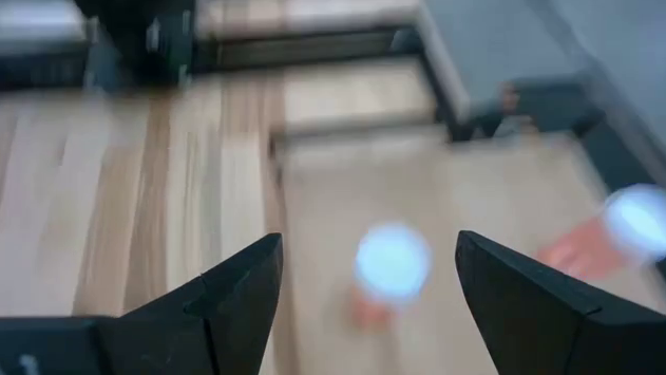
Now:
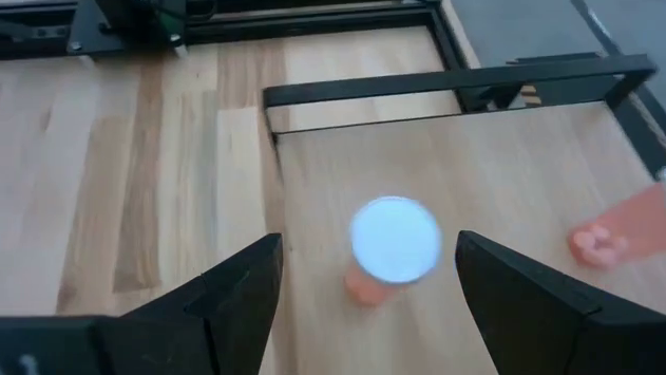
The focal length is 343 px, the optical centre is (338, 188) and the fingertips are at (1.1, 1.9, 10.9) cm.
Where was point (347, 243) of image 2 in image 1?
[346, 270]
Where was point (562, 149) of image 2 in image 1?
[532, 181]
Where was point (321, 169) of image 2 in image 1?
[319, 201]
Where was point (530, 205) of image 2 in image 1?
[505, 229]
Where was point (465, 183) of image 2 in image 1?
[449, 212]
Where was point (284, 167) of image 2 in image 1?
[287, 200]
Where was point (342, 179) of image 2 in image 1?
[339, 210]
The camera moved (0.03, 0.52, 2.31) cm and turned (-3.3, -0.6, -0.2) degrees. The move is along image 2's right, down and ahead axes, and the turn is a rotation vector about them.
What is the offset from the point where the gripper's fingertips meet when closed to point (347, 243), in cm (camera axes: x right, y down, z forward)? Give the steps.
Match in image 1: (346, 270)
Lens distortion: small
Without the rotation = (346, 270) rotated by (3.3, 0.6, 0.2) degrees = (349, 249)
Disparity in y = 249 - 243 = 6 px, too small to triangulate
Depth by eye ~ 15.9 cm
Right of the camera = (x - centre x) * depth / focal length = (347 - 338) * 15.9 / 343 = 0.4 cm
Down from the camera = (y - centre y) * depth / focal length = (243 - 188) * 15.9 / 343 = 2.5 cm
From the fingertips = (right, down, depth) - fingertips = (0.4, 2.5, 15.9) - (1.1, 1.9, 10.9) = (-0.7, 0.6, 5.0) cm
Would the fingertips close on that exact spot? no
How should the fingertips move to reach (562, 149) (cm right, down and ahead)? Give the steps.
Match in image 1: (532, 181)
Lens distortion: small
Without the rotation = (532, 181) rotated by (3.3, 0.6, 0.2) degrees = (537, 162)
Disparity in x = 537 - 562 = -25 px
Pixels from centre = 537 - 338 = 199 px
Depth = (focal length * move right - pixels from centre * move ahead) / disparity = (343 * 0.03 - 199 * 2.31) / (-25) = (10.29 - 459.69) / (-25) = -449.4 / (-25) = 18.0 cm
Right of the camera ~ 11.9 cm
Down from the camera ~ -2.1 cm
From the fingertips = (right, down, depth) - fingertips = (11.9, -2.1, 18.0) - (1.1, 1.9, 10.9) = (10.8, -4.0, 7.1) cm
Would the fingertips close on that exact spot? no
